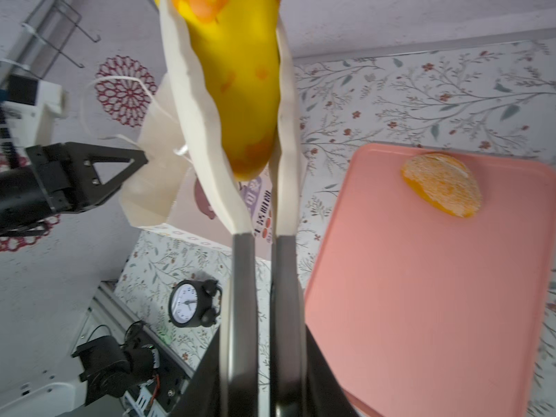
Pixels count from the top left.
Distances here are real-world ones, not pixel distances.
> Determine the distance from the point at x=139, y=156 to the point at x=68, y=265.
52.0 cm.
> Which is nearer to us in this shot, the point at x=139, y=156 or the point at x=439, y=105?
The point at x=139, y=156.
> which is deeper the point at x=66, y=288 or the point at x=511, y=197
The point at x=66, y=288.
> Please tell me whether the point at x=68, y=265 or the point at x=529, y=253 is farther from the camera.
The point at x=68, y=265.
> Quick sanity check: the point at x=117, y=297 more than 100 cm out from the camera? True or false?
False.
